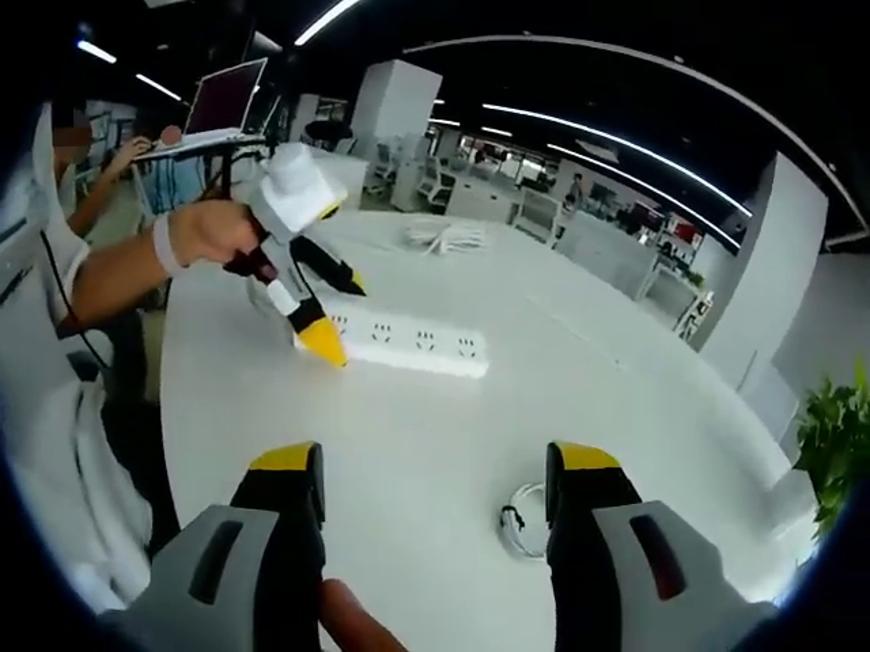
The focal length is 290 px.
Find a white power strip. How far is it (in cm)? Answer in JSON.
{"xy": [375, 336], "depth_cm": 28.1}
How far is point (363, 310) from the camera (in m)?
0.30
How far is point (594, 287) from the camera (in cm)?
78.1
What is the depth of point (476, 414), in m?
0.27
